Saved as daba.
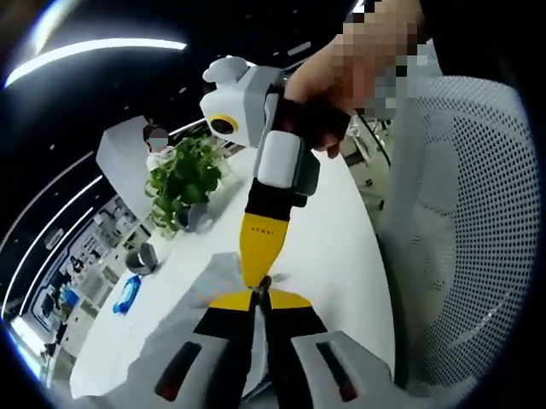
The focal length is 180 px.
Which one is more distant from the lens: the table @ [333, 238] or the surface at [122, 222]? surface at [122, 222]
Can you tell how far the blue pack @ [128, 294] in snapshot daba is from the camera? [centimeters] 44.7
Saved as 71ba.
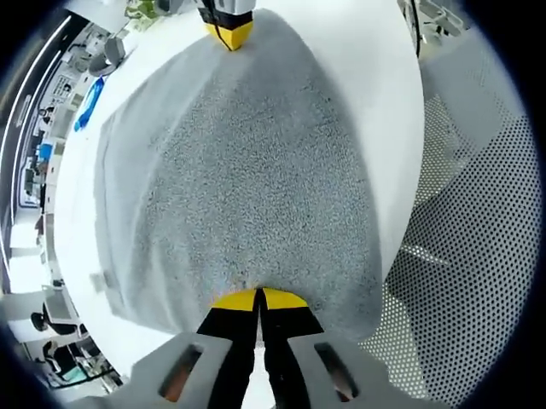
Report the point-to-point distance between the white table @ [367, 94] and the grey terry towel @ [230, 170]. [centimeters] 12.5
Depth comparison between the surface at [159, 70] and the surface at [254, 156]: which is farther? surface at [159, 70]
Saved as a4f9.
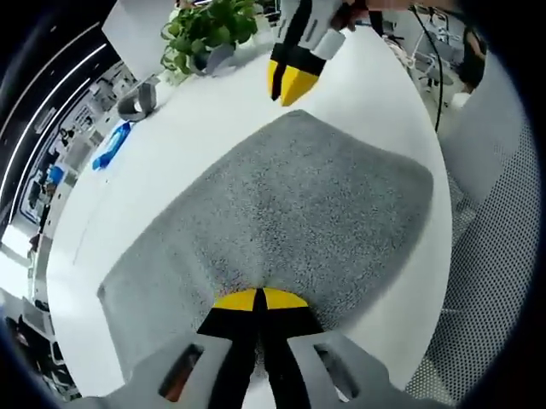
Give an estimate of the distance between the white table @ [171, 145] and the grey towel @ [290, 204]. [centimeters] 23.9
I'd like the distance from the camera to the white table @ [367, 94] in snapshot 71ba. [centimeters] 10.5
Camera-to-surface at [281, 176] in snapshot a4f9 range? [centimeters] 15.3
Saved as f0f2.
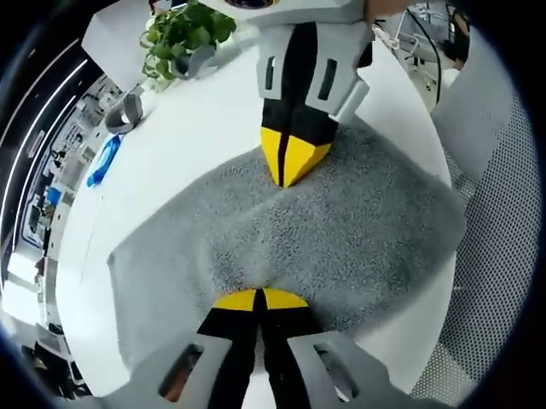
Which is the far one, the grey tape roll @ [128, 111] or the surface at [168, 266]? grey tape roll @ [128, 111]
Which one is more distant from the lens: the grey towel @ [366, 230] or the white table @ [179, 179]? white table
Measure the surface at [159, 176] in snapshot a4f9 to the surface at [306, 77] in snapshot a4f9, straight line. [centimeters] 22.8
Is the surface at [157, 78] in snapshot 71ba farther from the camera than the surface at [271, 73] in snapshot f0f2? yes
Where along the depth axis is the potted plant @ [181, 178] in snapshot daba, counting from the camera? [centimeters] 57.8
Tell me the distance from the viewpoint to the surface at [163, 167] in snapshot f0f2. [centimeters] 23.1
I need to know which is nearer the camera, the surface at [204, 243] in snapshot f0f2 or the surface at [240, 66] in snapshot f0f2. surface at [204, 243] in snapshot f0f2
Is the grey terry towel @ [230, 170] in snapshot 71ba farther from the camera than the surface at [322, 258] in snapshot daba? no
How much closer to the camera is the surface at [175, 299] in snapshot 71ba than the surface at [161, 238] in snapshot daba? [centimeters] 68.6
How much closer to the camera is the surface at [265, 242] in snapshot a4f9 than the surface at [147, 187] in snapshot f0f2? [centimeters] 9.6
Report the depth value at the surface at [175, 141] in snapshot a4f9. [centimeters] 26.1
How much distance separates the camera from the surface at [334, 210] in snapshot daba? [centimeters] 31.1
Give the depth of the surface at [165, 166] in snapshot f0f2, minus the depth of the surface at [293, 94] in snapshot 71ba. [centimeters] 11.1
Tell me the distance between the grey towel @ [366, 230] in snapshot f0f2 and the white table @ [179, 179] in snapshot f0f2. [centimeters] 20.6
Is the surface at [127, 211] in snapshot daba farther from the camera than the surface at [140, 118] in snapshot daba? yes
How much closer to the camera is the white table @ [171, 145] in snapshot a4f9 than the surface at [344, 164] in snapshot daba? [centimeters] 16.4
